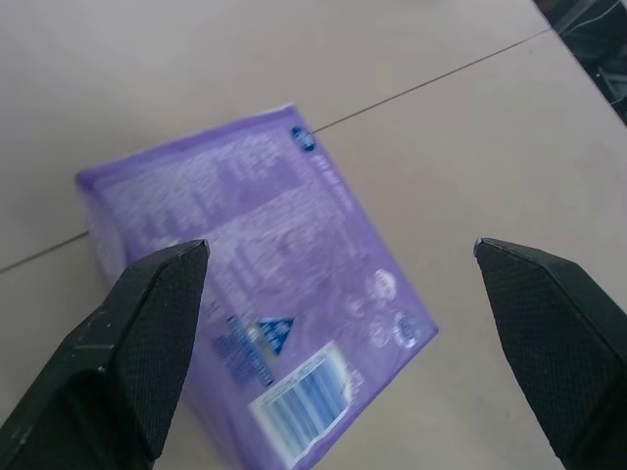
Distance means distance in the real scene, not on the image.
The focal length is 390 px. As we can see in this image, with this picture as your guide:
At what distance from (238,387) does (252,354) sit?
0.01 metres

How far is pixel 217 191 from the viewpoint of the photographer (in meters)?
0.14

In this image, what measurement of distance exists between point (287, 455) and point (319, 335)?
3.8 centimetres

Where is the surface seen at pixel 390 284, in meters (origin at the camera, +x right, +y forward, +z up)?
(0.030, 0.152, -0.019)

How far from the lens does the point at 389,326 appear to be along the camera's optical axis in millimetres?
145

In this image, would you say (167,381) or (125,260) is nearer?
(167,381)

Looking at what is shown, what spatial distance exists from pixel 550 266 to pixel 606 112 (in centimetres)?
49.2

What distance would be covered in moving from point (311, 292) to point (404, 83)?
0.702 ft

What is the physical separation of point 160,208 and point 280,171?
49mm

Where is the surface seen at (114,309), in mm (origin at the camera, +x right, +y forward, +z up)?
(-34, 65, -12)

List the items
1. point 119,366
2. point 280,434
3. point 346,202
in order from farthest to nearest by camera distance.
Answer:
1. point 346,202
2. point 280,434
3. point 119,366

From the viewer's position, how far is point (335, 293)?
0.465 ft

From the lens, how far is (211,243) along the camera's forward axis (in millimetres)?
127

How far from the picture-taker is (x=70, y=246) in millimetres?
151

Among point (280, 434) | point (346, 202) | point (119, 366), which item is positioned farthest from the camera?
point (346, 202)

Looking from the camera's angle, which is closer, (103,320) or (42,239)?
(103,320)

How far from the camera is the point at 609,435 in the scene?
6.0 cm

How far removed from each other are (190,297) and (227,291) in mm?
35

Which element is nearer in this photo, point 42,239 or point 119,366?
point 119,366

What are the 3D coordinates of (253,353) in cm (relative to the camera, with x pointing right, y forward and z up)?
(-1.9, 12.0, -3.7)

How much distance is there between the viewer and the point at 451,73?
1.061 ft

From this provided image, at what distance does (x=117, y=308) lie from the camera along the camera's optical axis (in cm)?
6.5

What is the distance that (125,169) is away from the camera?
12.3 cm
